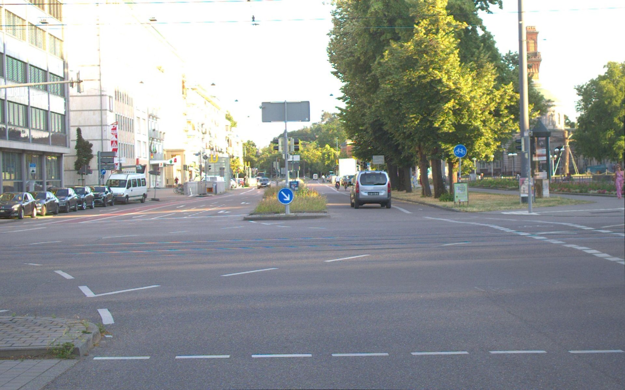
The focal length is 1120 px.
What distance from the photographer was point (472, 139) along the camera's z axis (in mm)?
59866

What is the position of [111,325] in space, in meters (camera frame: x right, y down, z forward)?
(-2.14, 1.44, 12.00)

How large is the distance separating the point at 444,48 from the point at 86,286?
44.0 metres

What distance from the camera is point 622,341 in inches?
421

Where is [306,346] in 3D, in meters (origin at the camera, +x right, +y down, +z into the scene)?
(-0.03, 1.45, 10.45)

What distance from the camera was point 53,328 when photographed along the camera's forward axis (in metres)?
11.0

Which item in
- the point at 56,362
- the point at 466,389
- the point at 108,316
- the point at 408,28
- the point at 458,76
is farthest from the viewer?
the point at 408,28

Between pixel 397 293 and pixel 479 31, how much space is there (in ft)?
181

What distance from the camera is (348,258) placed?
2020cm

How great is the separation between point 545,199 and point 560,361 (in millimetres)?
44100

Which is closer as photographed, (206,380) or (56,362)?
(206,380)

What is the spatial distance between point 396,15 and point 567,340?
214ft

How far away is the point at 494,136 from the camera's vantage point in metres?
57.6

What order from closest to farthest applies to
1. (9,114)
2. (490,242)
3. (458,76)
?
(490,242), (458,76), (9,114)

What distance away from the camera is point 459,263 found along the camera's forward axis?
63.0ft

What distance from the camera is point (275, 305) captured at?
13.8 meters

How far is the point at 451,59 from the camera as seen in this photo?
57833 millimetres

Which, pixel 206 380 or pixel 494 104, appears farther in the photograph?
pixel 494 104

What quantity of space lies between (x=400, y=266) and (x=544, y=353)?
8.83m

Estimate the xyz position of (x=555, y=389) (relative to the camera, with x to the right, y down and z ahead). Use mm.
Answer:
(1831, 1478, 8340)

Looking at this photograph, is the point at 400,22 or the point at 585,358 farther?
the point at 400,22

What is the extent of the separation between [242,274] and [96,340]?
7.47 metres

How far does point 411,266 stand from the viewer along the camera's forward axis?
18804 millimetres
